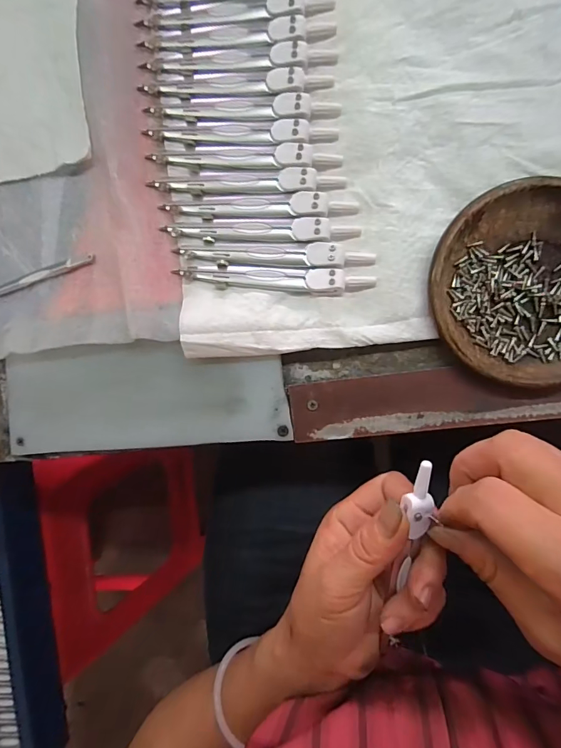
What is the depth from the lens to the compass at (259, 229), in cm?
26.5
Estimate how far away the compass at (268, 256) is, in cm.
26.2
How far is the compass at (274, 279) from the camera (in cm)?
26.1
